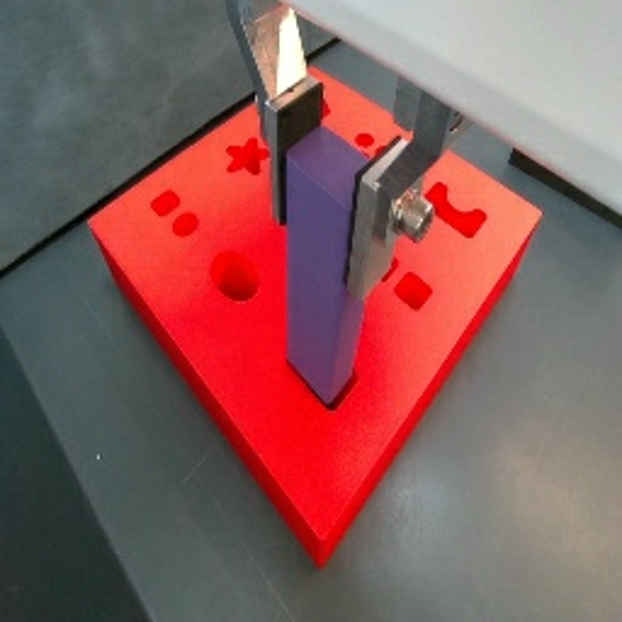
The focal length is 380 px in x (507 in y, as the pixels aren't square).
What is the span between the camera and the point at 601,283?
0.300 meters

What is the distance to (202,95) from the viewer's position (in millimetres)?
393

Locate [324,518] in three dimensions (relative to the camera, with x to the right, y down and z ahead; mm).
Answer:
(10, 71, 175)

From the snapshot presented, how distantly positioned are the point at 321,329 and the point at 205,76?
0.315 meters

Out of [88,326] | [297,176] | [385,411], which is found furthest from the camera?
[88,326]

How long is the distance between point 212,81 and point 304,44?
13.2 cm

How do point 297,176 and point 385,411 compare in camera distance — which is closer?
point 297,176

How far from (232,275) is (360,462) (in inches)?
5.27

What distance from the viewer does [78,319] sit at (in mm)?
290

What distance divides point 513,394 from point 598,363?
69 millimetres

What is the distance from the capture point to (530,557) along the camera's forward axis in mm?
209

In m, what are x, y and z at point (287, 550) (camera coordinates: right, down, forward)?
(-0.009, 0.100, 0.213)

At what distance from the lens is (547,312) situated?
28.6cm

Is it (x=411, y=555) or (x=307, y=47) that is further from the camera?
(x=307, y=47)

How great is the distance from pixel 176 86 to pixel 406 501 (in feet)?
1.155

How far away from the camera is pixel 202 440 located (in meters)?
0.243

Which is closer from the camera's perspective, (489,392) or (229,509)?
(229,509)

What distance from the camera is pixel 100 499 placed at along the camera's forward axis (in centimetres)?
22.8

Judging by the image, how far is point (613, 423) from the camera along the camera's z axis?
0.244m

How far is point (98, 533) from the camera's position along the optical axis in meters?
0.213

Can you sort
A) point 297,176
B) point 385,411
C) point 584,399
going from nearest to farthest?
point 297,176
point 385,411
point 584,399

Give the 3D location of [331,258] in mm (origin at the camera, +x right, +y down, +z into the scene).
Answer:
(10, -15, 141)
